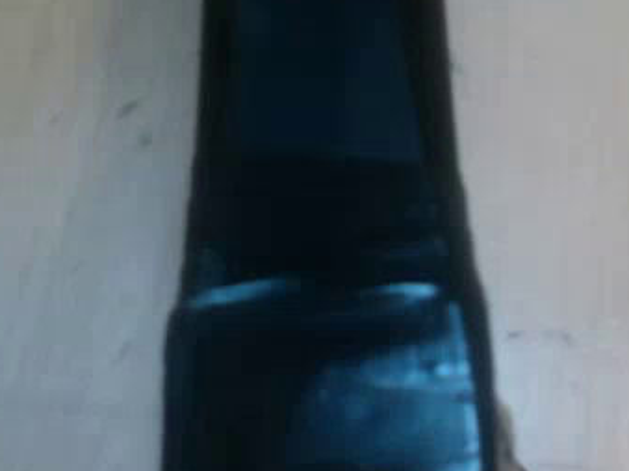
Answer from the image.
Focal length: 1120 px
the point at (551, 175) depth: 21.9 cm
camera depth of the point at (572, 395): 20.7 cm
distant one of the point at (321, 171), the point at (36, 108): the point at (36, 108)
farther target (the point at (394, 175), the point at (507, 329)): the point at (507, 329)
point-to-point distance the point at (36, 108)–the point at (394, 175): 14.5 cm
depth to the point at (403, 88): 9.5 cm
